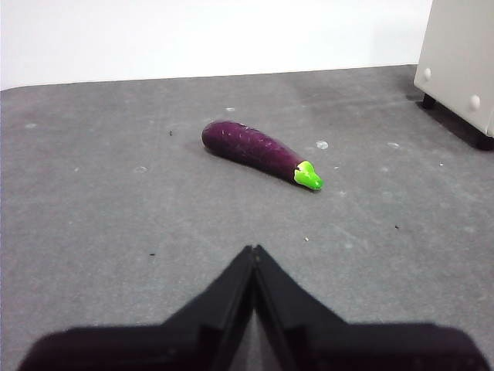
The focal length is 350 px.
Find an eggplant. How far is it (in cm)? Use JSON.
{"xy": [258, 151], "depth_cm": 38.6}
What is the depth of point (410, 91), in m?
0.609
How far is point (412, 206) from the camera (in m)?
0.341
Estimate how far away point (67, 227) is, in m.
0.323
